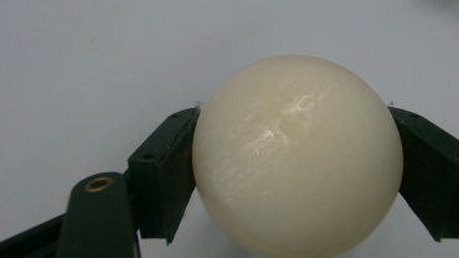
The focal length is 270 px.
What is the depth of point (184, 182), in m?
0.080
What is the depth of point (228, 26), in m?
0.204
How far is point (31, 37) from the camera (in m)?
0.200
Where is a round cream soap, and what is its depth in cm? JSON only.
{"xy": [298, 146], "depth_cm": 7.1}
